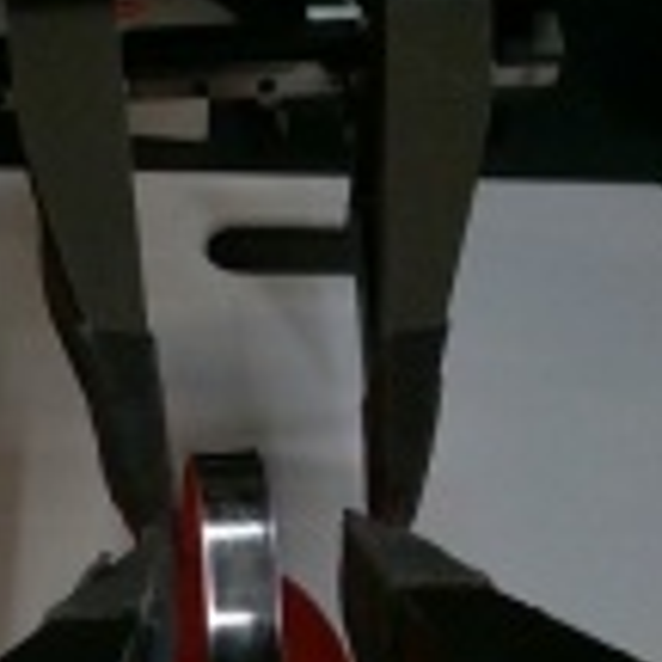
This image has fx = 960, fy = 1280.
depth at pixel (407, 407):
197mm
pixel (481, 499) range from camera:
289mm
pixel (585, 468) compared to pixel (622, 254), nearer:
Pixel (585, 468)
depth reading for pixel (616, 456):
308mm
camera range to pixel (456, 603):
110mm
